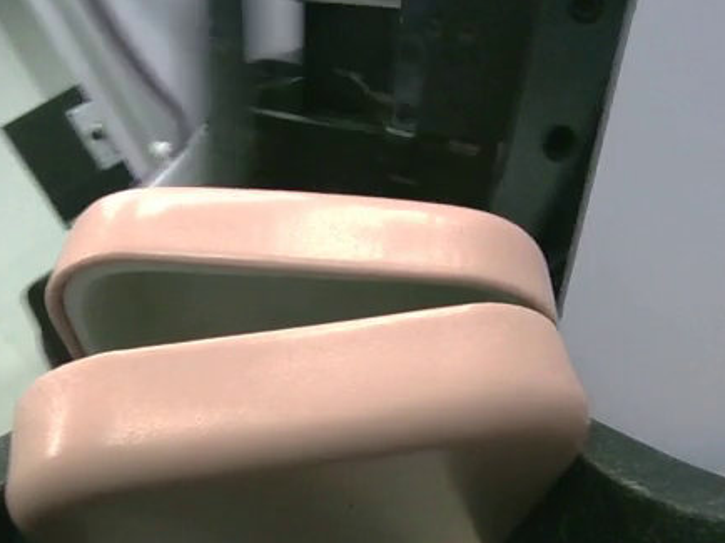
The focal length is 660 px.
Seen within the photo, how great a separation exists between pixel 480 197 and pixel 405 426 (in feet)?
0.401

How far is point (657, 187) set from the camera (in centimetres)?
54.0

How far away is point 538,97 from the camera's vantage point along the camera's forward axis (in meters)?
0.164

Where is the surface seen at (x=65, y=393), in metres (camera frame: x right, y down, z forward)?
(-0.031, 0.013, 0.067)

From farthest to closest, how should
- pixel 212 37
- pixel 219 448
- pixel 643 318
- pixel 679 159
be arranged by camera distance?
pixel 643 318
pixel 679 159
pixel 212 37
pixel 219 448

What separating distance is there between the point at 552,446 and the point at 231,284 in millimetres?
42

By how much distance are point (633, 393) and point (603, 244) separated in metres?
0.159

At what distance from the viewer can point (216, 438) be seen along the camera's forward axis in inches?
2.54

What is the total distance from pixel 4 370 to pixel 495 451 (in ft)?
7.978

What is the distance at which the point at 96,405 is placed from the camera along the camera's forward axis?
0.215 feet

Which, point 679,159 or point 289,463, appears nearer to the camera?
point 289,463

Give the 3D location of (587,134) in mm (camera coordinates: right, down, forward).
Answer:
(55, -34, 167)

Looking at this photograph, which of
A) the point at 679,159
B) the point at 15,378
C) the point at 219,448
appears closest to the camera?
the point at 219,448

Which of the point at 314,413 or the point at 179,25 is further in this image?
the point at 179,25

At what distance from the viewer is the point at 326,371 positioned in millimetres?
69

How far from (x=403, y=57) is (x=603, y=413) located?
569 millimetres

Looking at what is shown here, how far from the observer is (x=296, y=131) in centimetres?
20.5

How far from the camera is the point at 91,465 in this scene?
2.47 inches

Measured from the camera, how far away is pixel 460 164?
7.35 inches

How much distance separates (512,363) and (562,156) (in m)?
0.109

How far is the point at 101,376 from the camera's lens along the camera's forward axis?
2.65 inches

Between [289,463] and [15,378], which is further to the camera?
[15,378]

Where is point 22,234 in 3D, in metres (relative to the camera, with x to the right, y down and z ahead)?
(-1.212, -0.131, 2.248)
